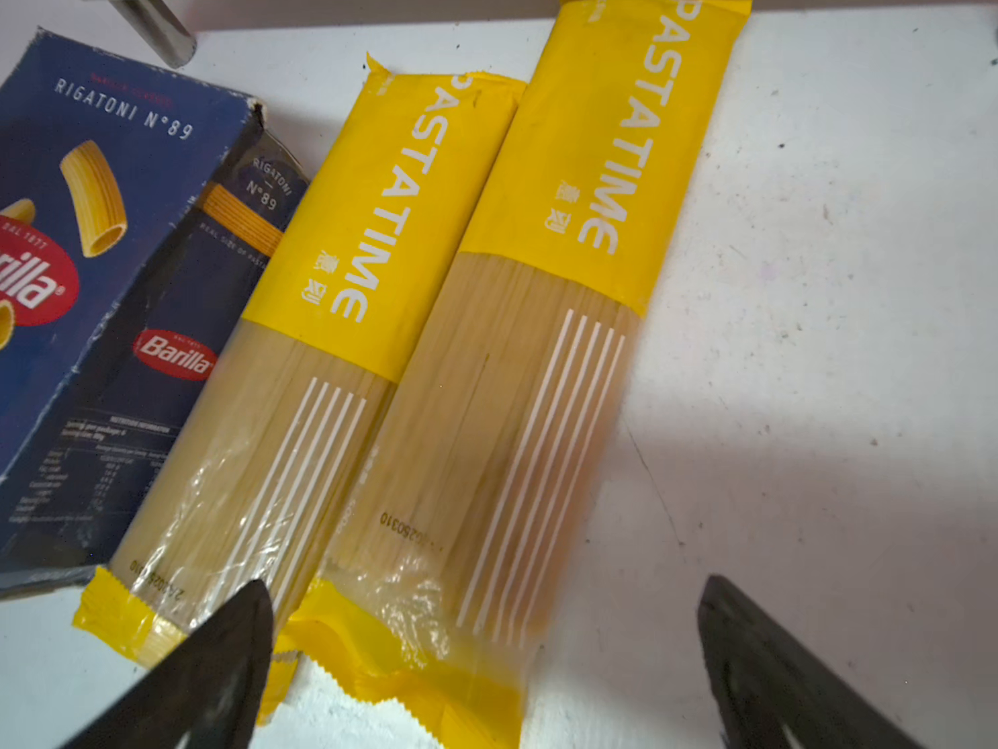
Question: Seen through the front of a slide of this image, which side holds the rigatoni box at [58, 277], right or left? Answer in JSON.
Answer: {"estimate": "left"}

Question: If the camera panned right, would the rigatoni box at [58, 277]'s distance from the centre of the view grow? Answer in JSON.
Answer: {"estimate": "yes"}

